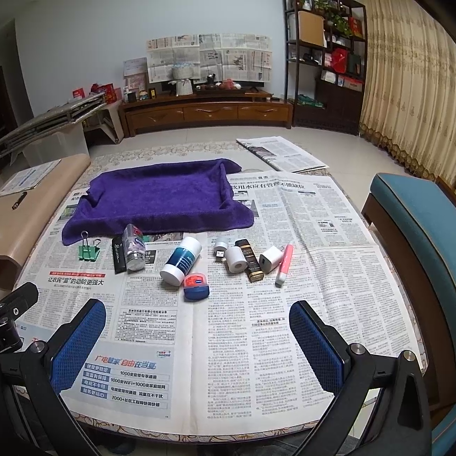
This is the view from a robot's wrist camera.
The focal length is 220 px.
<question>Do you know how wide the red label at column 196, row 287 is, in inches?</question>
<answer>1.4 inches</answer>
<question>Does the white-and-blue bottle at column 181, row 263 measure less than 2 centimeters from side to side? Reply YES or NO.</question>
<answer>NO</answer>
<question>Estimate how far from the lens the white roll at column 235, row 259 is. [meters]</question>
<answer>0.312 meters</answer>
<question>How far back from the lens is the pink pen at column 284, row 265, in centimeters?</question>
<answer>31.1 centimeters</answer>
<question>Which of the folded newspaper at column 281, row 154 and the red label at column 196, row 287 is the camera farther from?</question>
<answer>the folded newspaper</answer>
